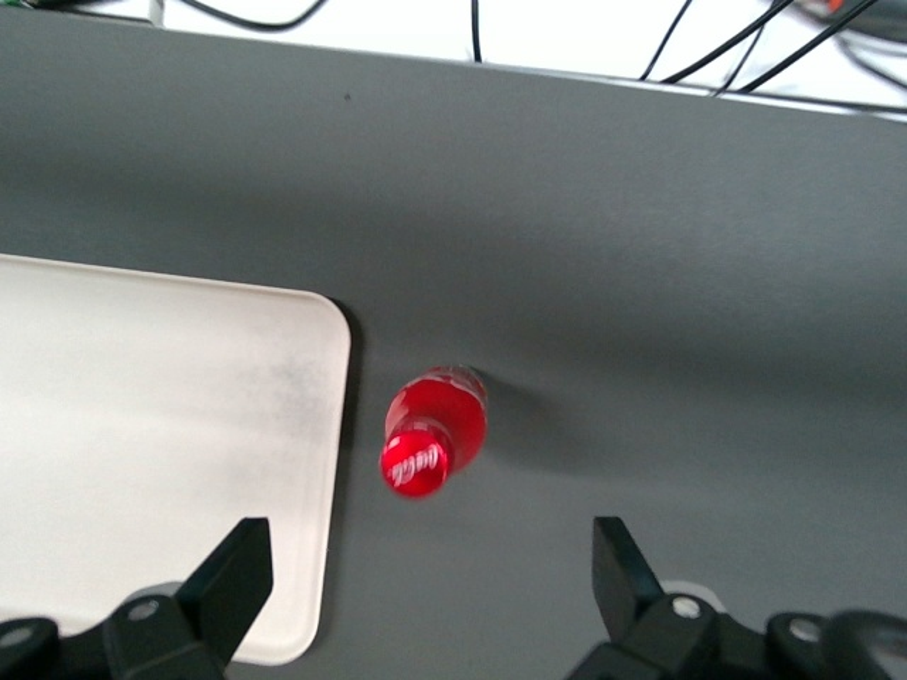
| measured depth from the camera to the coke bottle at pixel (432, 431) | 21.0 cm |
